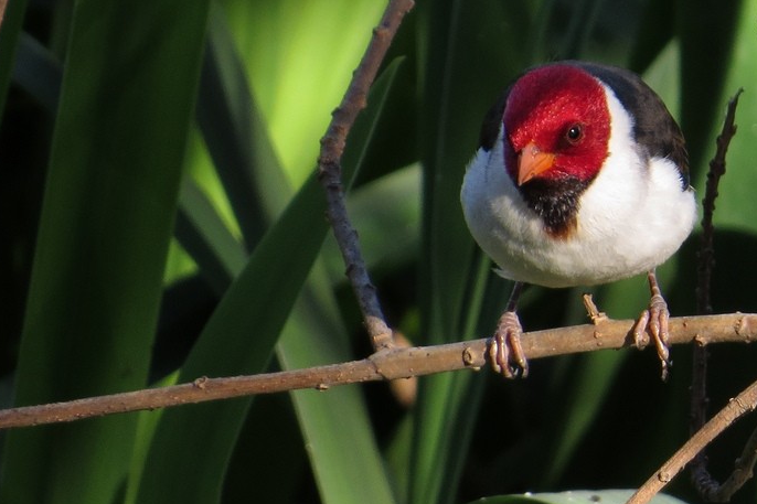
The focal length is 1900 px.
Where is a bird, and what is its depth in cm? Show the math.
Pixel: (579, 193)
Edge pixels: (526, 374), (586, 63)
Apparent size = √((586 - 526)² + (374 - 63)²) = 317 px
Physical size ≈ 7.7 cm
Depth = focal length · physical size / apparent size = 1900 · 7.7 / 317 = 46.2 cm
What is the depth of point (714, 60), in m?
0.475
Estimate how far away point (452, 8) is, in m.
0.475
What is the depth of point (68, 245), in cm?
42.5
